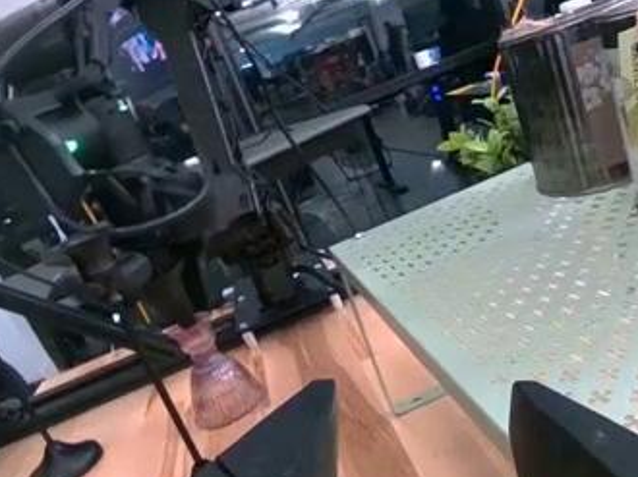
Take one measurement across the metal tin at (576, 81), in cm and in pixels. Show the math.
Physical size: about 9.3 cm
Edges: (561, 13), (600, 189)
Size in the image = sqrt((600 - 561)^2 + (189 - 13)^2) = 180 px
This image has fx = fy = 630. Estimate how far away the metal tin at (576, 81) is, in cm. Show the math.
Distance from the camera = focal length * physical size / size in the image = 630 * 9.3 / 180 = 32.5 cm
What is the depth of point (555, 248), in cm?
29.0
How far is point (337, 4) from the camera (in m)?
3.566
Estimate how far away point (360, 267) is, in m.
0.360
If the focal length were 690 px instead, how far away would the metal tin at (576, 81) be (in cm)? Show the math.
Distance from the camera = focal length * physical size / size in the image = 690 * 9.3 / 180 = 35.7 cm
